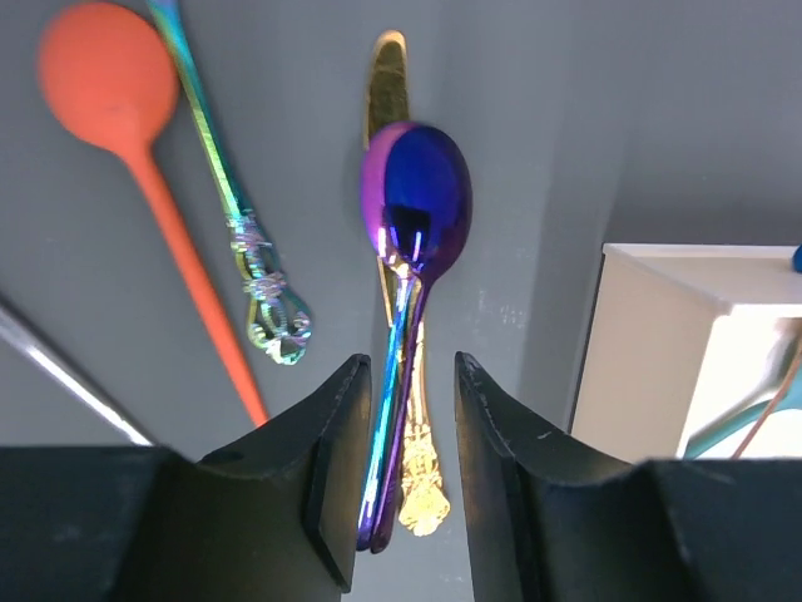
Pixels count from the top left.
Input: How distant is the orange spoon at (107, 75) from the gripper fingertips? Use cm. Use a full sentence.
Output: From the end effector fingertips to the orange spoon at (107, 75) it is 13 centimetres.
